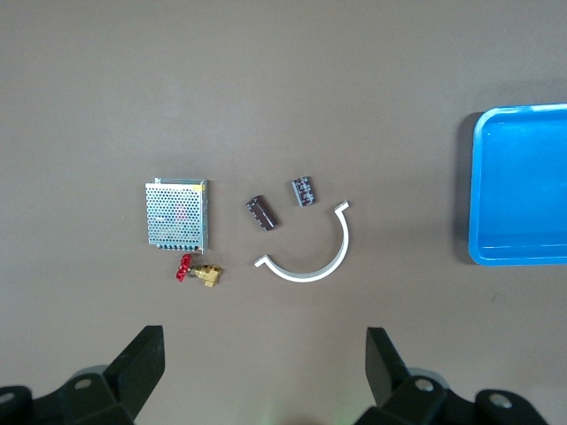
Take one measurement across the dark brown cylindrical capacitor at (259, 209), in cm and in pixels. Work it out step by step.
True span ≈ 6.4 cm
Opposite edges: (252, 198), (272, 228)
Span in pixels = √((272 - 252)² + (228 - 198)²) = 36 px
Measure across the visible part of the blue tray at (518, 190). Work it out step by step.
True span ≈ 26.2 cm
Opposite edges: (517, 106), (517, 264)
Span in pixels = 264 - 106 = 158 px
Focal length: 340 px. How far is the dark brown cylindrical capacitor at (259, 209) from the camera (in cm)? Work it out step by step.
Distance from the camera = focal length · true span / span in pixels = 340 · 6.4 / 36 = 60.4 cm
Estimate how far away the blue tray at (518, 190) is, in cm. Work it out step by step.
Distance from the camera = focal length · true span / span in pixels = 340 · 26.2 / 158 = 56.4 cm
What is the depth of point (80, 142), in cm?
62.0
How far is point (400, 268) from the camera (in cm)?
63.0
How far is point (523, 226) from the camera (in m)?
0.601
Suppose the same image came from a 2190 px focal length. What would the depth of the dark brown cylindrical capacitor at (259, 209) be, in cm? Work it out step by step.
Distance from the camera = focal length · true span / span in pixels = 2190 · 6.4 / 36 = 389.3 cm
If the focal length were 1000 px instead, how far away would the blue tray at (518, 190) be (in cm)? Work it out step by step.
Distance from the camera = focal length · true span / span in pixels = 1000 · 26.2 / 158 = 165.8 cm
